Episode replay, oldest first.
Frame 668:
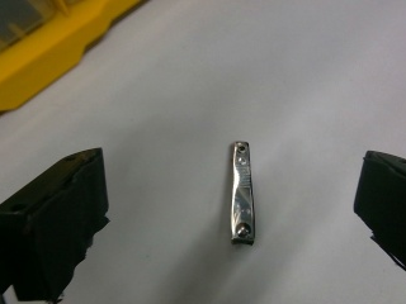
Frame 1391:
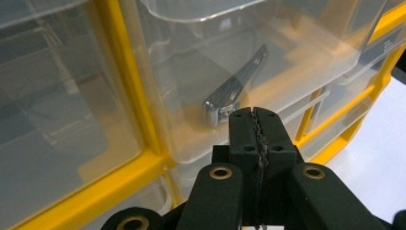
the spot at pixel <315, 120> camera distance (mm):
222
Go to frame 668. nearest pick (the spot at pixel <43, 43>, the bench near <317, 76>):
spot at pixel <43, 43>
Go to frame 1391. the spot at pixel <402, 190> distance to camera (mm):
314
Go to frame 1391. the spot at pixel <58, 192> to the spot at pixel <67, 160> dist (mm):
15
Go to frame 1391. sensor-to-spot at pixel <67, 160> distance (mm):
91
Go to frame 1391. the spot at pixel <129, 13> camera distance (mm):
66
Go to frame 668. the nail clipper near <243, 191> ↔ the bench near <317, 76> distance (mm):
97
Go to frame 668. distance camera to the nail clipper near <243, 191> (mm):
148
